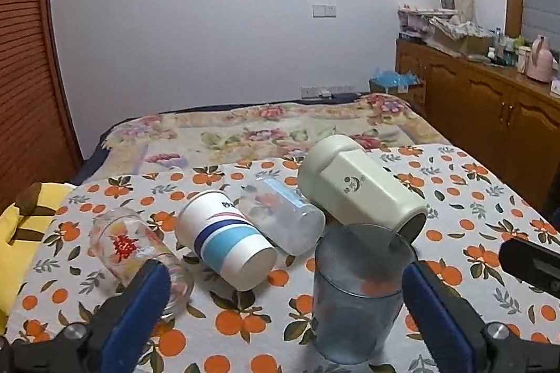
Q: To carry the blue translucent cup near (361, 259) over to the striped white cup near (230, 245), should the arm head toward the right side of the frame?
A: no
Q: In the camera's view, should the gripper head right or left to get from the blue translucent cup near (361, 259) to the striped white cup near (230, 245)?
A: left
